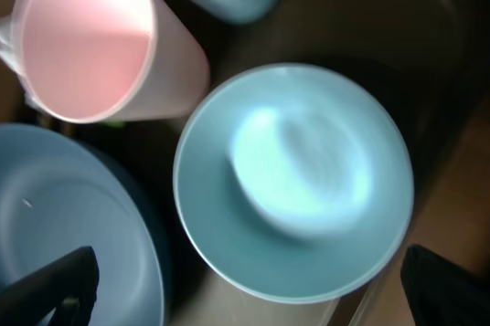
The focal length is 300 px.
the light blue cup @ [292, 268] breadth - 11.8 cm.
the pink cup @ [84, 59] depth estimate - 14.9 cm.
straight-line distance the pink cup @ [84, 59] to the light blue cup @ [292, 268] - 15.8 cm.
